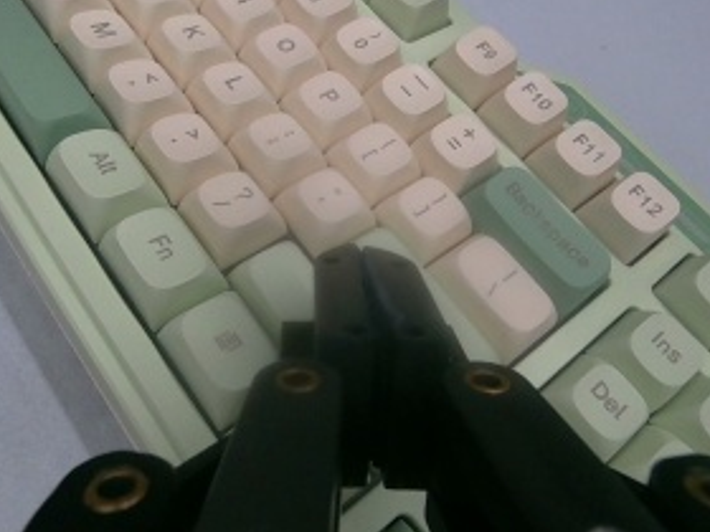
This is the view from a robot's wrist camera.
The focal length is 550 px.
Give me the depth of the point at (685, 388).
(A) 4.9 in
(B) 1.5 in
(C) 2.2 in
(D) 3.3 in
A
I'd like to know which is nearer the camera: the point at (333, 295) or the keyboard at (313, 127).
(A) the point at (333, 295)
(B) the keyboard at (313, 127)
A
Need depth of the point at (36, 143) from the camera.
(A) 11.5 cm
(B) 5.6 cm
A
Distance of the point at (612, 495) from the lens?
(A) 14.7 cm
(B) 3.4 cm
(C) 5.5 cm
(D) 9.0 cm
C
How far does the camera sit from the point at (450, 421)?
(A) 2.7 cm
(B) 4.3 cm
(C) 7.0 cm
C
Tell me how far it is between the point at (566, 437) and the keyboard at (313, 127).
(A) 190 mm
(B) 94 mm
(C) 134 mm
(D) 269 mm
B
